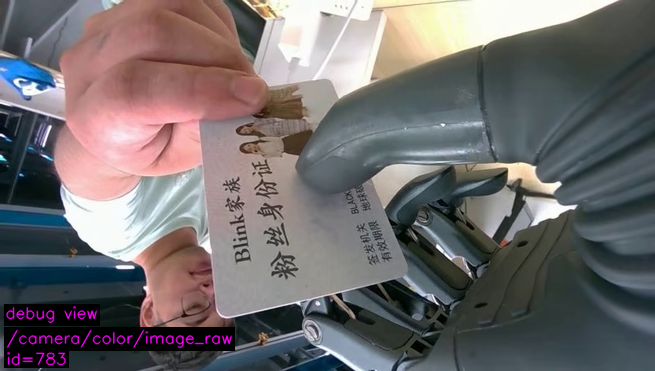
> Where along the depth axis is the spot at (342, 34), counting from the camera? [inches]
~17.5 inches
